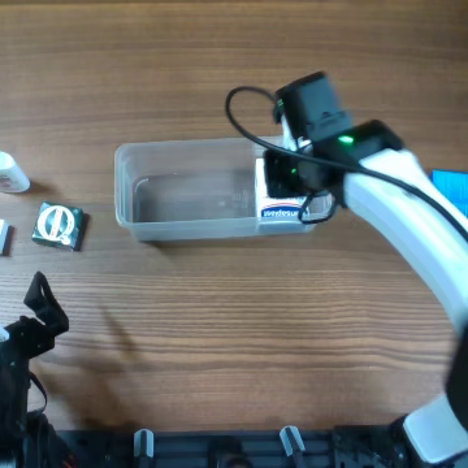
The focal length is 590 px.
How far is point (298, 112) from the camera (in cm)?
65.2
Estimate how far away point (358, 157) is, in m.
0.563
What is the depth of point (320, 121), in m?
0.631
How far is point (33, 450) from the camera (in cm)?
63.1
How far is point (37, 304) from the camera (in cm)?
71.8
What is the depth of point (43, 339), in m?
0.723
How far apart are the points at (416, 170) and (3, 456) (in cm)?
48.9
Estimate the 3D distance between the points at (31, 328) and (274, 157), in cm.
36.3
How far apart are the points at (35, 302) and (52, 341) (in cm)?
5.6
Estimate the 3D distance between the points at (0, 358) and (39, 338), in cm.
11.8
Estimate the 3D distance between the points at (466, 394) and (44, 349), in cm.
48.4
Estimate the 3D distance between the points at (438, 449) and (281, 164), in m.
0.371
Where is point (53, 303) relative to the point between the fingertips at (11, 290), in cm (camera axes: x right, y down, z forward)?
6.5, 1.4, -3.1
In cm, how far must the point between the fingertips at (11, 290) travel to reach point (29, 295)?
8.5
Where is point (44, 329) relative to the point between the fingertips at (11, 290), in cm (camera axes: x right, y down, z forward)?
6.0, 4.3, -5.5
